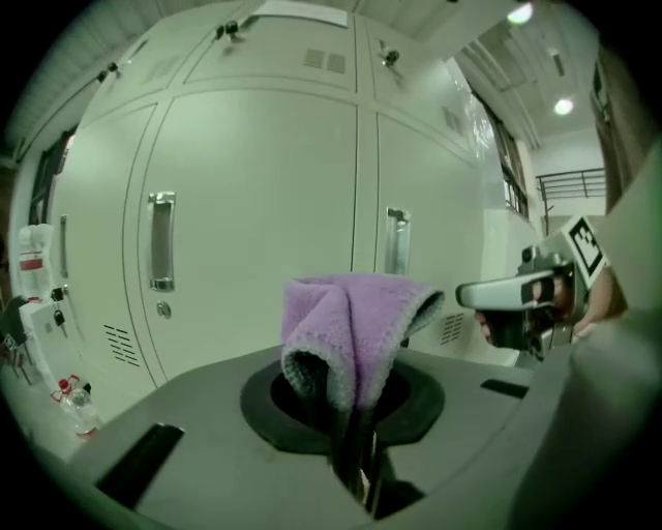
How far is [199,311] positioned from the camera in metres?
0.137

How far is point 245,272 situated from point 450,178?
0.353 metres

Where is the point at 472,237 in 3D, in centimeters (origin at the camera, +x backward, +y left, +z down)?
(-25.8, -28.6, -5.3)

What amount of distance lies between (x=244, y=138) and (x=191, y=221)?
106mm

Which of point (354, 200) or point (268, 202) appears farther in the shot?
point (354, 200)

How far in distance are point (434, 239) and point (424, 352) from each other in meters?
0.207

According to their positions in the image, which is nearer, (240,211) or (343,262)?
(240,211)

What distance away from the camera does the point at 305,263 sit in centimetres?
16.7

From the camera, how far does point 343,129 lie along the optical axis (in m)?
0.161

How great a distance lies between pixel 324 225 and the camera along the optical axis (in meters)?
0.168

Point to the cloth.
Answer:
[357, 332]

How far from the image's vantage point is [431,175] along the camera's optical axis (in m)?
0.209

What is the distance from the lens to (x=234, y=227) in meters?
0.141

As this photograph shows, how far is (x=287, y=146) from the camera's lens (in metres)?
0.145

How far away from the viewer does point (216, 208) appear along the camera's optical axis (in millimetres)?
133

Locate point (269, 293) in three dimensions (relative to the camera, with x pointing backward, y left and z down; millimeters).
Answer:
(-159, 69, 32)

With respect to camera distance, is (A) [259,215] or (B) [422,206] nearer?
(A) [259,215]

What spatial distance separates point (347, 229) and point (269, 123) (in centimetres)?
15.5
